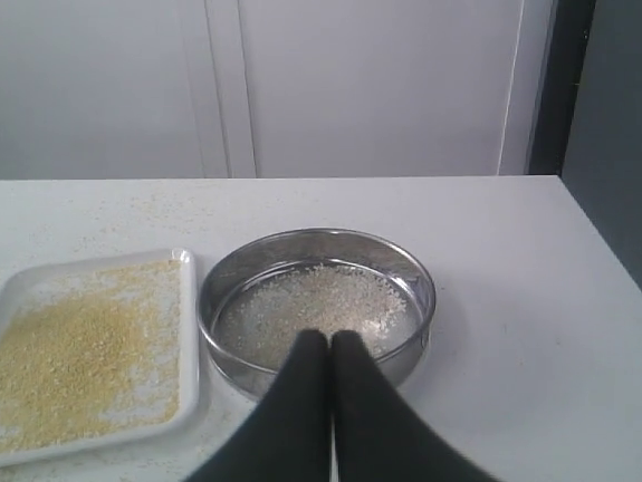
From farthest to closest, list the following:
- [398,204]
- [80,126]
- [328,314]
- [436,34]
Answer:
[80,126]
[436,34]
[398,204]
[328,314]

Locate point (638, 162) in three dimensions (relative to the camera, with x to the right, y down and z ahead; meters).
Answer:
(0.310, -0.077, 0.542)

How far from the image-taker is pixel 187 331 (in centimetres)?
49.3

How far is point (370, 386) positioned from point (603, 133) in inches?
24.56

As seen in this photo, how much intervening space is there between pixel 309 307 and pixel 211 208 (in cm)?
24.4

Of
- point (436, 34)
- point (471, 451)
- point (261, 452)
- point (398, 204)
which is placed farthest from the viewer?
point (436, 34)

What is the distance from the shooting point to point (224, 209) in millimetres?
691

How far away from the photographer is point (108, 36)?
84.3 centimetres

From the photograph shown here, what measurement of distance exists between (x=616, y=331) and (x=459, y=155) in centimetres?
47.8

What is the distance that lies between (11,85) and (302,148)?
1.578 feet

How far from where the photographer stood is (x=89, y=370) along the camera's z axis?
460 millimetres

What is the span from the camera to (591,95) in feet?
2.132

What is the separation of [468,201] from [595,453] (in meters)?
0.357

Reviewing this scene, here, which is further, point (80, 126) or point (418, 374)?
point (80, 126)

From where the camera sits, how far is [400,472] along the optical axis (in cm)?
6.6

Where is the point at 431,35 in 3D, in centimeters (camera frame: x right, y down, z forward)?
(16.3, -30.4, 80.9)

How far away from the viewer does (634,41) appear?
0.562m

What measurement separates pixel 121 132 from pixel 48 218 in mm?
278

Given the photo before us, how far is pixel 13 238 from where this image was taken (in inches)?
25.72

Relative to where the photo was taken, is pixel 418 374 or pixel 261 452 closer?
pixel 261 452

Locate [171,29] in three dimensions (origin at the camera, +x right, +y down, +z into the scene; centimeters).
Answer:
(-22.6, -32.0, 83.1)

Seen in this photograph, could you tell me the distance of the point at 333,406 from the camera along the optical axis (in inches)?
3.33

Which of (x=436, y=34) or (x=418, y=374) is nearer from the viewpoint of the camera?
(x=418, y=374)
